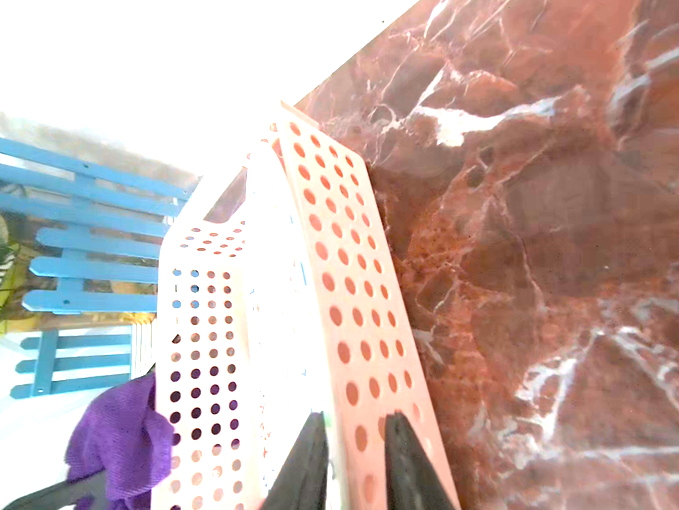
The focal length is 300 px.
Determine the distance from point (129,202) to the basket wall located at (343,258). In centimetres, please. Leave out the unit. 42.2
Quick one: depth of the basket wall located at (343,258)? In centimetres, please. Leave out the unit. 15.8
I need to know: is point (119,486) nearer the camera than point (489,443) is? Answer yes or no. no
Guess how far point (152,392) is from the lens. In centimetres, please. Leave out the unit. 26.6
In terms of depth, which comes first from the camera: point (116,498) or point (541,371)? point (541,371)
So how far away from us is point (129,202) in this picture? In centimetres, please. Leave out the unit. 44.7
